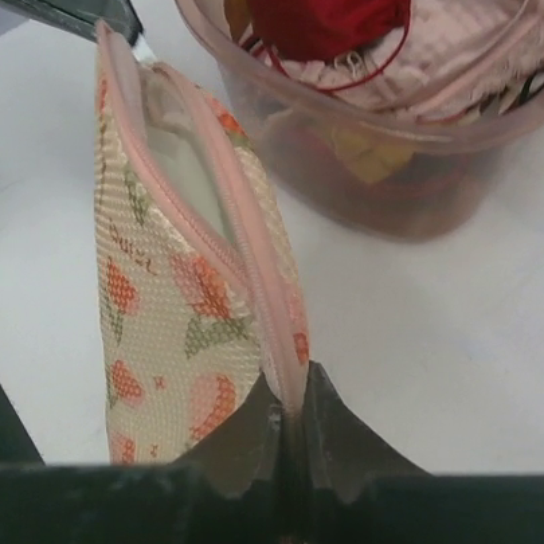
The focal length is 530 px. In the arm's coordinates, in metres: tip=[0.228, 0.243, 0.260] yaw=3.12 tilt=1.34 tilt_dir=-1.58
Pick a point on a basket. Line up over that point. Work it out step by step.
Basket: pixel (406, 182)
Going straight down, the gripper lands at: (295, 376)
Error right in the image ~ 0.075 m
Error up in the image ~ 0.224 m
Image right, in the arm's axes = (cos(yaw), sin(yaw)) = (cos(3.12), sin(3.12)) = (-1.000, 0.022)
Image up, in the arm's axes = (-sin(yaw), cos(yaw)) = (-0.022, -1.000)
Move = error right * image right + error up * image up = 0.075 * (-1.000, 0.022) + 0.224 * (-0.022, -1.000) = (-0.080, -0.222) m
Goal = tip + move = (0.228, 0.243) + (-0.080, -0.222) = (0.148, 0.021) m
Distance to move = sqrt((-0.080)**2 + (-0.222)**2) = 0.236 m
Lined up already (within 0.02 m)? 0.236 >= 0.02, so no
